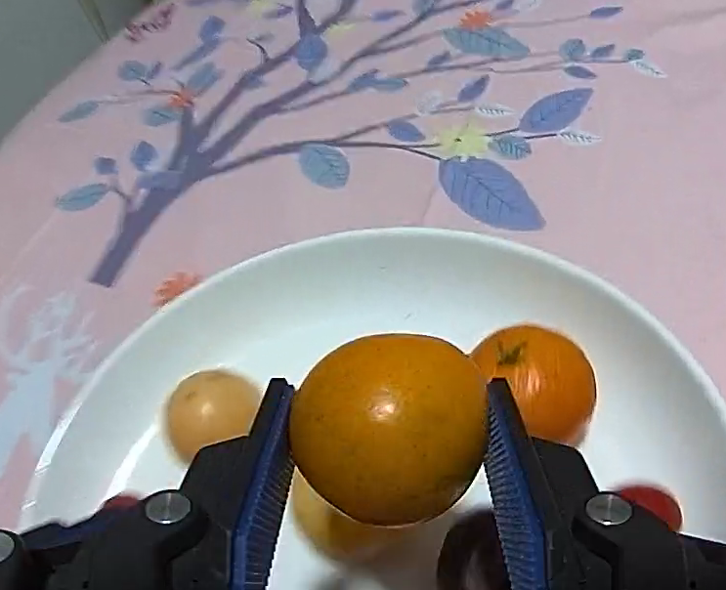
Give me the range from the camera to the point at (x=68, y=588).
Its depth is about 0.070 metres.
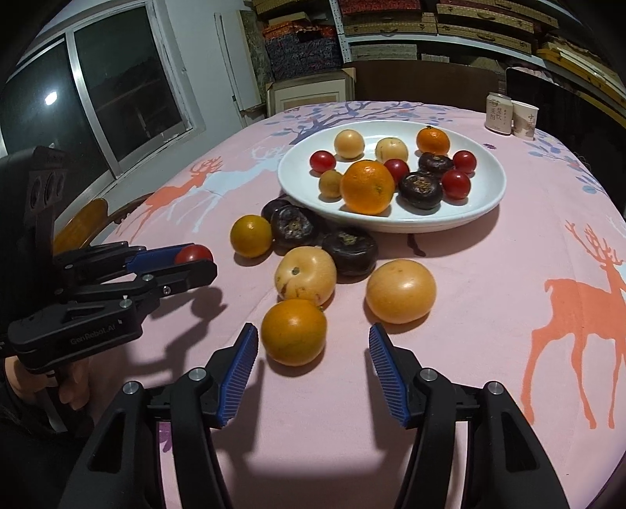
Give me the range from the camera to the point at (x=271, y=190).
Its depth is about 0.292 metres.
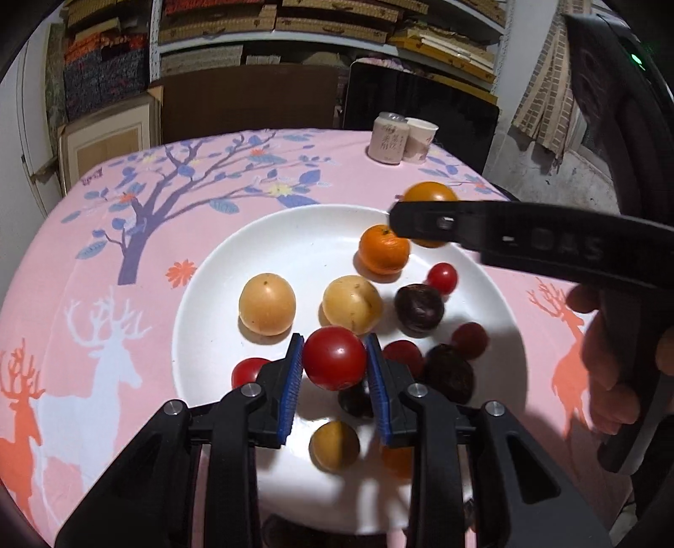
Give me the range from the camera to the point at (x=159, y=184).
Its depth is about 0.301 metres.
